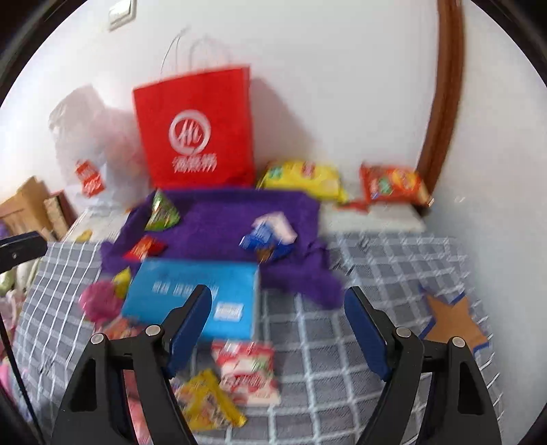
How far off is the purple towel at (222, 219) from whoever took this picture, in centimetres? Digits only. 38
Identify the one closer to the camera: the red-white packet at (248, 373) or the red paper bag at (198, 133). red-white packet
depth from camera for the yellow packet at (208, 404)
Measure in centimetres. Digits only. 14
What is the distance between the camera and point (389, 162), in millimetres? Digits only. 491
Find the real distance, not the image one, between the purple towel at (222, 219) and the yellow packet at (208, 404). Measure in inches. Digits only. 12
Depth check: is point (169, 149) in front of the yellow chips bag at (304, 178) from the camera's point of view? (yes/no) Yes.
